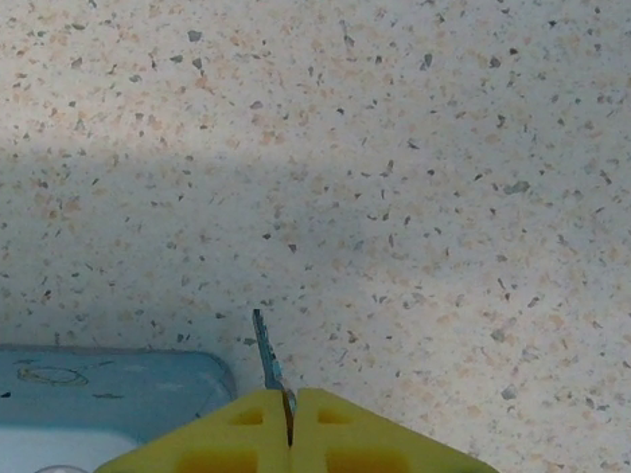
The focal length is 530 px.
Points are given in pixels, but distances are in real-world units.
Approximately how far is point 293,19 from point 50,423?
13.0 cm

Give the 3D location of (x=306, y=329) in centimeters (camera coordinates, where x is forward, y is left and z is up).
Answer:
(15.9, 0.3, -2.8)

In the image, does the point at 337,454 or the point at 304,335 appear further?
the point at 304,335

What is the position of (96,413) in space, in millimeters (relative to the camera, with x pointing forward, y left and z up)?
(90, 38, -31)

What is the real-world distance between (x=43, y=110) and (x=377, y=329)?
0.12 meters

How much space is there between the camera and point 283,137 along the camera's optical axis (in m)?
0.16

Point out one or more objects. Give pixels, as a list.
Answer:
- key [269,358]

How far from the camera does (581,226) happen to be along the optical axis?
0.16 metres

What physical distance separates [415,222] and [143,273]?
8.4cm

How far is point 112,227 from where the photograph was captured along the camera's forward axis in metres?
0.16

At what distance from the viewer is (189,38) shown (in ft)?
0.53

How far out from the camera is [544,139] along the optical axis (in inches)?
6.32

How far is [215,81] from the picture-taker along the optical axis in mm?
160

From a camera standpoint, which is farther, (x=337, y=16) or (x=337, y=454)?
(x=337, y=16)

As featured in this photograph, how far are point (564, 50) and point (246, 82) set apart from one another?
0.10 metres

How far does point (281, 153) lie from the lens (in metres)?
0.16

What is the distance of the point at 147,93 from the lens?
6.30 inches
